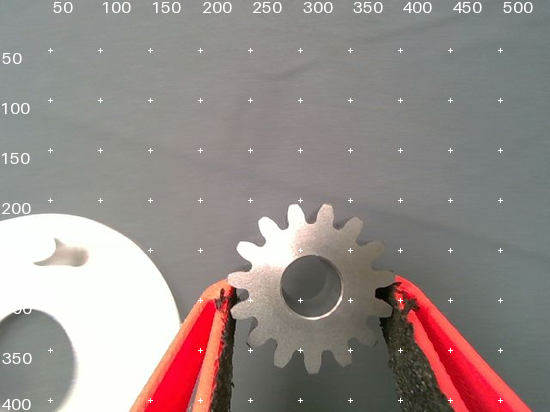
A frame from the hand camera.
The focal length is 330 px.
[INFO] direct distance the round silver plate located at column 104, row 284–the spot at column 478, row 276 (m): 0.180
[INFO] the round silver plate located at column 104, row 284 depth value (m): 0.159
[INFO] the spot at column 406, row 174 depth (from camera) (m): 0.165
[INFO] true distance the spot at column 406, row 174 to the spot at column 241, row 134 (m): 0.088
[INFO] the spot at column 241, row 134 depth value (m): 0.174
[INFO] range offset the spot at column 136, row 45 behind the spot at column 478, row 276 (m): 0.027
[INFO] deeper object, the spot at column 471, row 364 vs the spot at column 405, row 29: spot at column 405, row 29
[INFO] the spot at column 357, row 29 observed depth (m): 0.179
